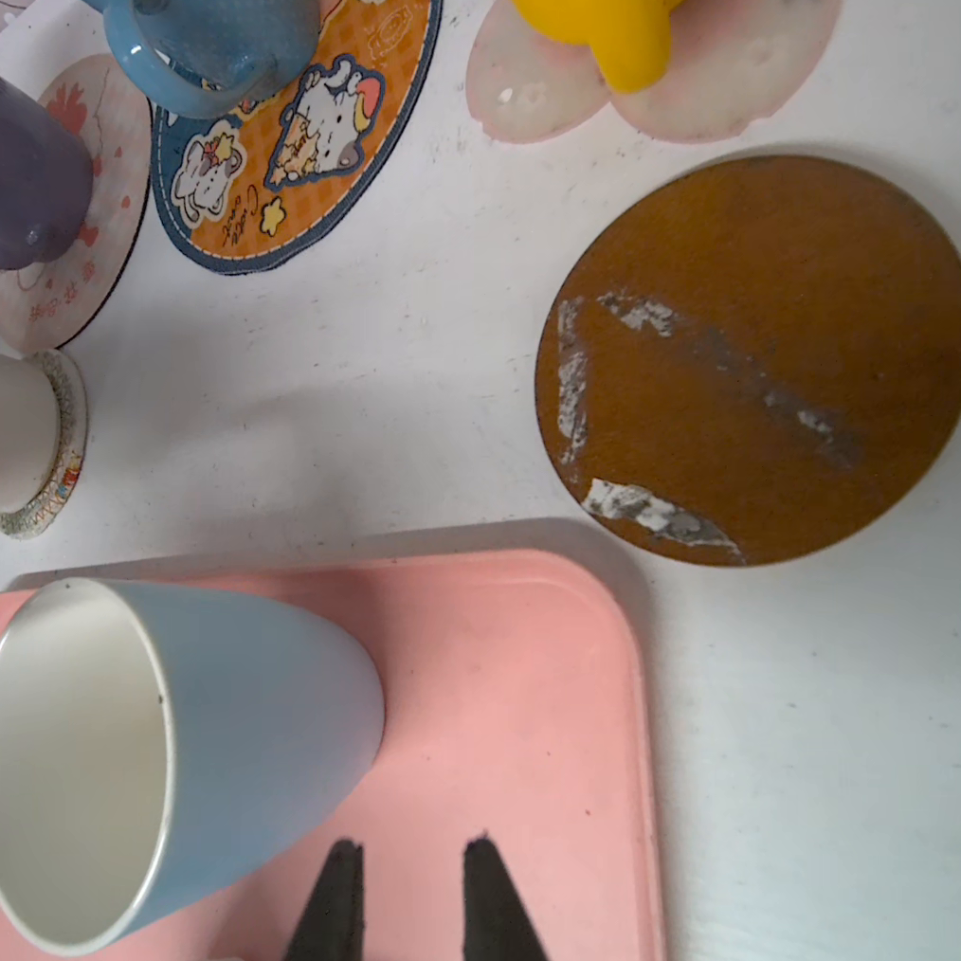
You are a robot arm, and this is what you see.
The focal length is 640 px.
What distance along the pointing axis separates the jaws from the bare brown coaster located at 757,342, in millimeters? Digits only.
113
Should the end effector go left or right so it's aligned with the bare brown coaster located at 757,342?
right
